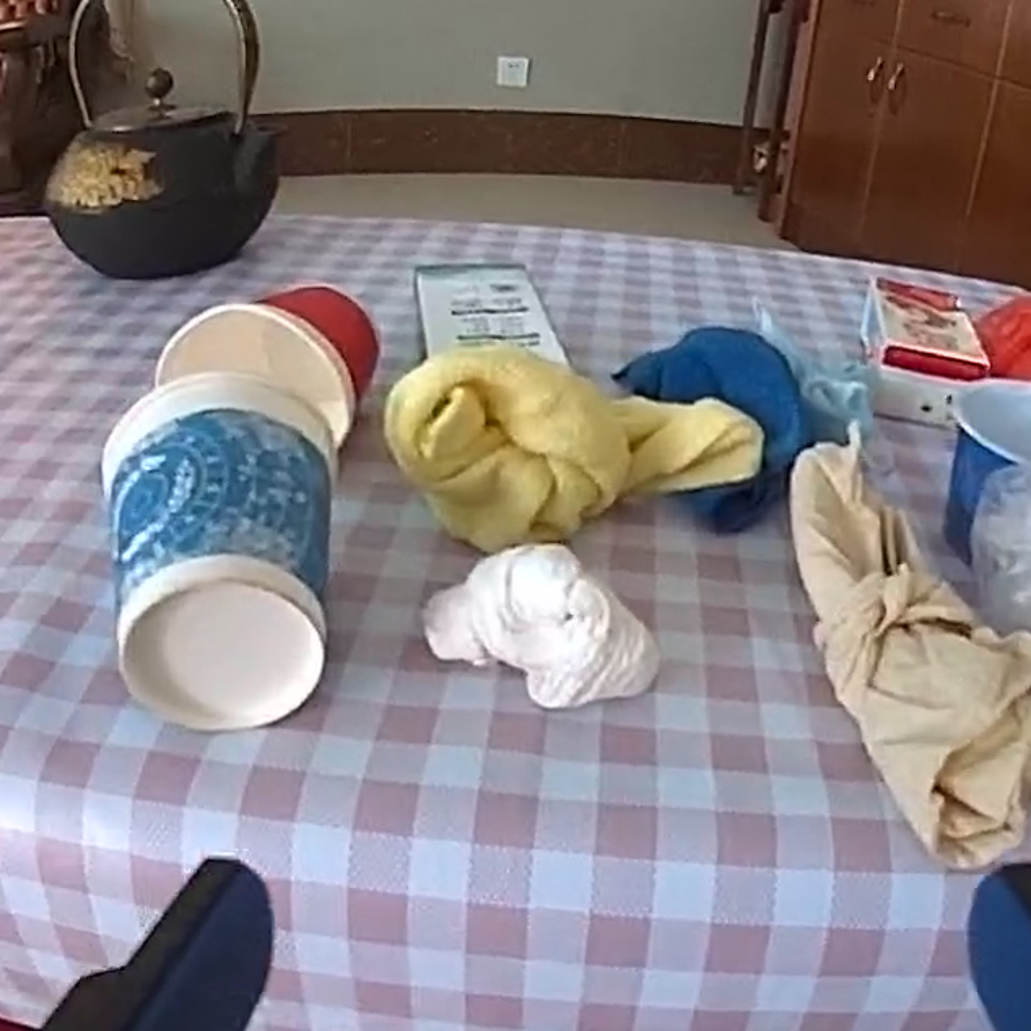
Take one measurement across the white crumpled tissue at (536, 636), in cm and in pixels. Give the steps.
Physical size ~ 4.9 cm
Edge pixels: (470, 570), (602, 702)
Apparent size = sqrt((602 - 470)**2 + (702 - 570)**2) = 187 px
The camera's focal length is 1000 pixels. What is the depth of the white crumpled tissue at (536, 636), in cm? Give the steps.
Distance from the camera = focal length * physical size / apparent size = 1000 * 4.9 / 187 = 26.2 cm
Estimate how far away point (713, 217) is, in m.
2.453
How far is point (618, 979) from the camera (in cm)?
23.5
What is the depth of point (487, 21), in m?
2.334
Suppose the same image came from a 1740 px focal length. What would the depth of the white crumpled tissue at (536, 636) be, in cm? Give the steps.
Distance from the camera = focal length * physical size / apparent size = 1740 * 4.9 / 187 = 45.6 cm
